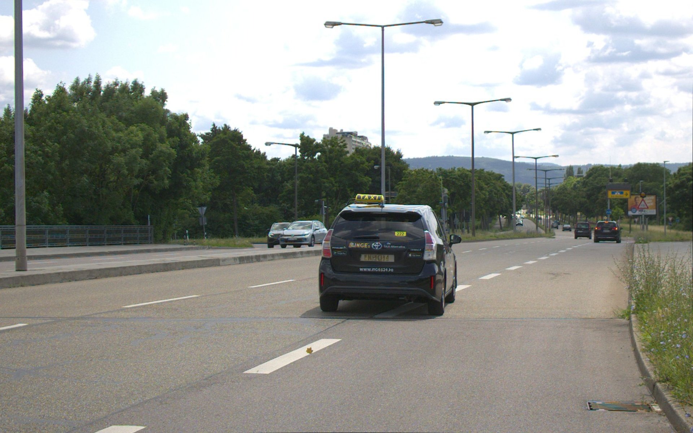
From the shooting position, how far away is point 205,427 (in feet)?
28.3

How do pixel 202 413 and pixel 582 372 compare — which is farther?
pixel 582 372

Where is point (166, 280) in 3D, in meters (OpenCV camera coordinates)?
(-3.58, 1.37, 24.89)

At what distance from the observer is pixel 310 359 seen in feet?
40.8

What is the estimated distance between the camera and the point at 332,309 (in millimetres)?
16786

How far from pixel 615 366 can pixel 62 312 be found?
782cm

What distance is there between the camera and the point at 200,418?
893 centimetres

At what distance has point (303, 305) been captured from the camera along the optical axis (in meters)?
19.0

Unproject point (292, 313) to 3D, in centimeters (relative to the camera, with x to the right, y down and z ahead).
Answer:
(-72, 140, 1728)

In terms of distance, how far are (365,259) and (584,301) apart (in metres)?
6.11

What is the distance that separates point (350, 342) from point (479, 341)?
59.9 inches

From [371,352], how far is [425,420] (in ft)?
13.6

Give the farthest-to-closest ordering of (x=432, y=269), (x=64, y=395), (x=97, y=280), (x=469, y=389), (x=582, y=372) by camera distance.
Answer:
1. (x=97, y=280)
2. (x=432, y=269)
3. (x=582, y=372)
4. (x=469, y=389)
5. (x=64, y=395)

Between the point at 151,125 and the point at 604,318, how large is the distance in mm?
53798

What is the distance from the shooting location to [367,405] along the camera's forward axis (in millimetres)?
9710

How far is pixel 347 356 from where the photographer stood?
41.5 ft

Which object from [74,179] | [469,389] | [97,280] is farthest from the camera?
[74,179]

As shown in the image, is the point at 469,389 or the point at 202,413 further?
the point at 469,389

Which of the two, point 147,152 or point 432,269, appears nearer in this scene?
point 432,269

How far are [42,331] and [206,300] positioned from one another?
5.51m

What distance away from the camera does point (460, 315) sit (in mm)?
17655

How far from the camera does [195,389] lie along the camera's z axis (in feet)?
34.6

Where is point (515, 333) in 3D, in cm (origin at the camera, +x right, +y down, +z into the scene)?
(209, 148, 1516)
